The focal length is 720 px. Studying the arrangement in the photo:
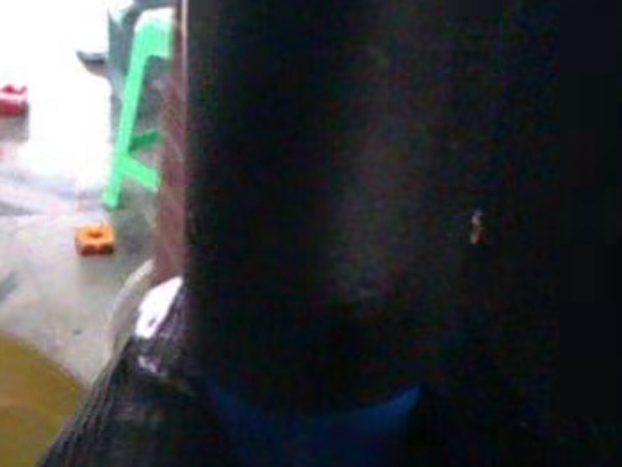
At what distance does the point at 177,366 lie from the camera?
0.068 meters

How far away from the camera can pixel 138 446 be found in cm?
5.9

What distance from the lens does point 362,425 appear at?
0.065m

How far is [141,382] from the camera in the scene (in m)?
0.065
